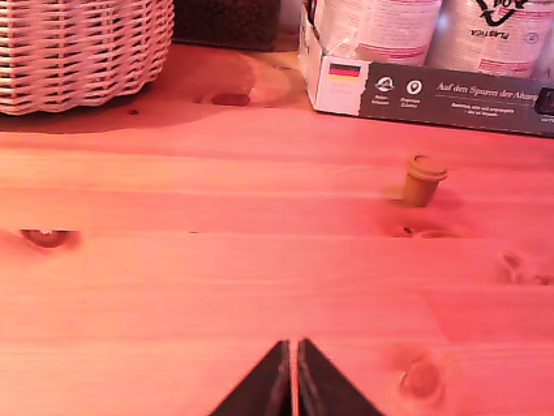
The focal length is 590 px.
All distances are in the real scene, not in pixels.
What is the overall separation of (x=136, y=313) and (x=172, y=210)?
9.5cm

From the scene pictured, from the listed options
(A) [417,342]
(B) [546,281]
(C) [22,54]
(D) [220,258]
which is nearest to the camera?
(A) [417,342]

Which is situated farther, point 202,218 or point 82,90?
point 82,90

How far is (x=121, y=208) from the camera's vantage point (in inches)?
14.86

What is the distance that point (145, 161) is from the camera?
0.43m

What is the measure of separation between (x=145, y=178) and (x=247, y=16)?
282 mm

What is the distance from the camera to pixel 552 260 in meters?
0.40

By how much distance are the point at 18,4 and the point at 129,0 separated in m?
0.08

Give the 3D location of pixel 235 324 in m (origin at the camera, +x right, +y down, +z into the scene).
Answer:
(-0.022, 0.061, 0.308)

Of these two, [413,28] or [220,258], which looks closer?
[220,258]

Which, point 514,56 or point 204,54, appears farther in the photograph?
point 204,54

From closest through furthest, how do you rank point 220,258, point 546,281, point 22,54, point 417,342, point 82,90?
point 417,342
point 220,258
point 546,281
point 22,54
point 82,90

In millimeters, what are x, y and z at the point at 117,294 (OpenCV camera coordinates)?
(-86, 46, 315)

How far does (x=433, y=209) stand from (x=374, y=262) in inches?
3.44

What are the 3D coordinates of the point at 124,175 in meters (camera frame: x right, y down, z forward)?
(-0.106, -0.023, 0.409)

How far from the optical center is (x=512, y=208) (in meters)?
0.45

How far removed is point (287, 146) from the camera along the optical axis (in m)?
0.48

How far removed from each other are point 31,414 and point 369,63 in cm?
38.2

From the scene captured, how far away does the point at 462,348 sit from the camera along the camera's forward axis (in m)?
0.32

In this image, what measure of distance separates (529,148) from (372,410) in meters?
0.50

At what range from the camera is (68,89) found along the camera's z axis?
0.45 metres

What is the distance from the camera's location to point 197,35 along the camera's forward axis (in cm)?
63.1

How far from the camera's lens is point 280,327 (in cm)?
31.1
